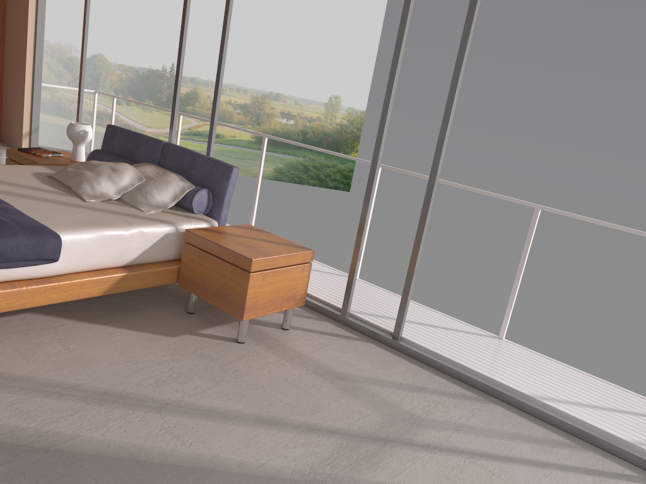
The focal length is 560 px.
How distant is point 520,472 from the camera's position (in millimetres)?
2643

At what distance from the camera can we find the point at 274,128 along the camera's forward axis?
23877mm

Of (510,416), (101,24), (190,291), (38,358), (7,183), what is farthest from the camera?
(101,24)

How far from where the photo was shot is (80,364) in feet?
9.37

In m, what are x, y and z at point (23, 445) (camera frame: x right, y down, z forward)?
(-1.18, 0.80, 2.21)

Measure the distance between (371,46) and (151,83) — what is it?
30.2 feet

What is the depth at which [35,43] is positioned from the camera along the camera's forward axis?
6.45m

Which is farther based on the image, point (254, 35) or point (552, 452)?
point (254, 35)

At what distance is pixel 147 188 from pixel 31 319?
117cm

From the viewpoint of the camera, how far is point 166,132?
23095 millimetres

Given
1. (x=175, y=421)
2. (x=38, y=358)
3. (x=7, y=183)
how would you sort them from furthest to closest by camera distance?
(x=7, y=183), (x=38, y=358), (x=175, y=421)

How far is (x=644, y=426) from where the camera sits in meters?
3.15

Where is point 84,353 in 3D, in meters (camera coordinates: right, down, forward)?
(-1.26, 0.59, 2.96)

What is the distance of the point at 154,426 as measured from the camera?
2.47 metres

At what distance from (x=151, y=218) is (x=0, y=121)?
15.1ft

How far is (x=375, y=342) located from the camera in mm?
3798

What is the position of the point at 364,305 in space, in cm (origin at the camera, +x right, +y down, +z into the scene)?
(31, 48, 423)

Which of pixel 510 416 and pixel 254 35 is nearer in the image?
pixel 510 416

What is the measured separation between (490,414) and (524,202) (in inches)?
59.9

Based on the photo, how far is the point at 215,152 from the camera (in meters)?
23.7

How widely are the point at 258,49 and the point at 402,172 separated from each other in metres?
20.1

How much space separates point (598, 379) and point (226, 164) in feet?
9.58

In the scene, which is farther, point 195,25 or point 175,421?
point 195,25
